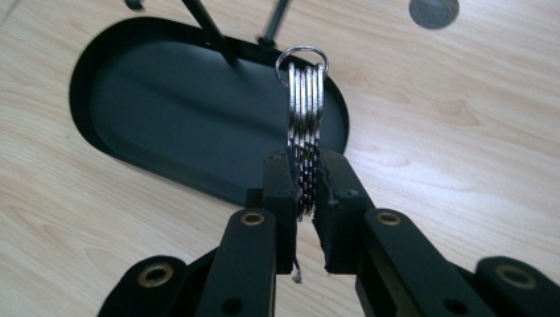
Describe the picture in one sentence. A black gripper holds a bunch of shiny metal rings above a black oval tray-like base on a light wood-grain surface.
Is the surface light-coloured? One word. Yes
how far is it the round grey disc at [435, 12] to the surface at [540, 242] Around 236 millimetres.
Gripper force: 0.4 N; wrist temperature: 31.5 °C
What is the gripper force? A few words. 0.4 N
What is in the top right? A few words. A round grey disc
